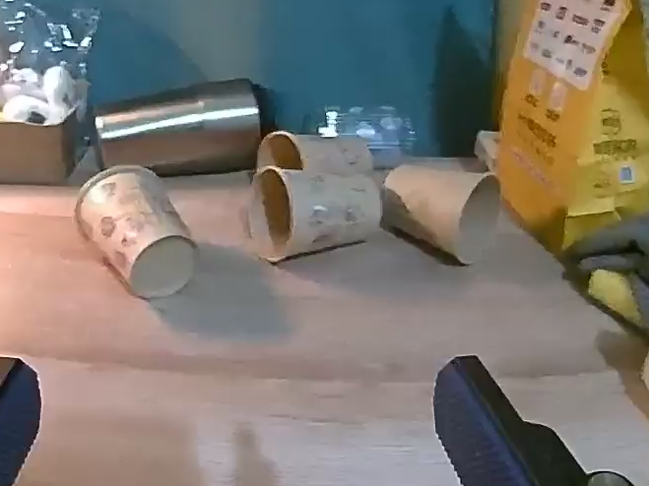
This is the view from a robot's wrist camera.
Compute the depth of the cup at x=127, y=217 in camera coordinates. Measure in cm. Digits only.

40.7

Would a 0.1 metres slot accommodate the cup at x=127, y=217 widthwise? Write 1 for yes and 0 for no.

1

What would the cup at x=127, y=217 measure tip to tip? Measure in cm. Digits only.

10.2

